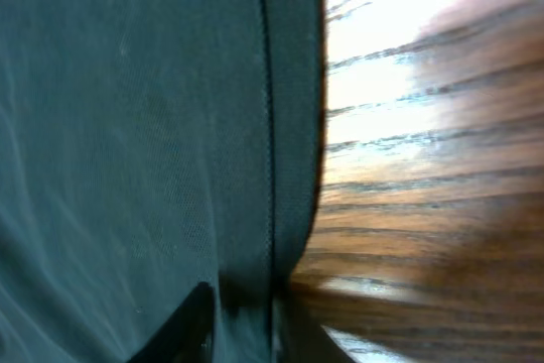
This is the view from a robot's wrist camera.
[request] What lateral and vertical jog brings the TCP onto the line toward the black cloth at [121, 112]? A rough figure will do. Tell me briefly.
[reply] That's 2 inches left and 2 inches up.
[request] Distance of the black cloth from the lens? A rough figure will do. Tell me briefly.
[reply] 4 inches.
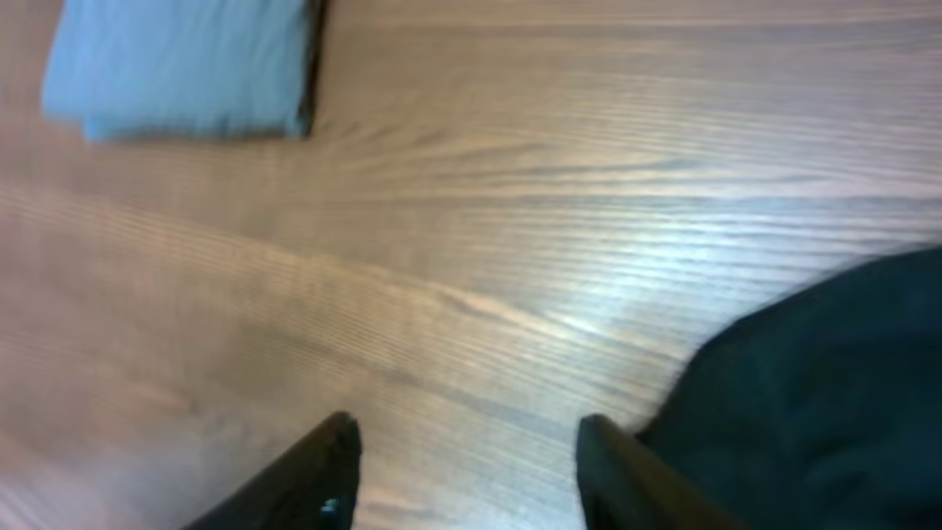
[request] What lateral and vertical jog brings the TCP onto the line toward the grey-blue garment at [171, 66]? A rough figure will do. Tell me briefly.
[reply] That's 10 inches left and 2 inches up.
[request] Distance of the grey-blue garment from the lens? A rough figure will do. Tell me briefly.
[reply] 16 inches.
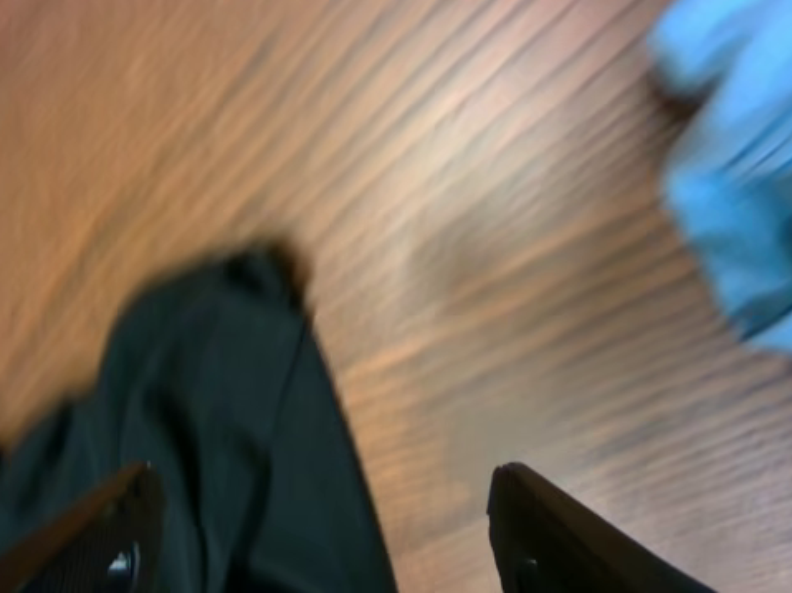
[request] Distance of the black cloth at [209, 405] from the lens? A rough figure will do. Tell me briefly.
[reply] 10 inches.
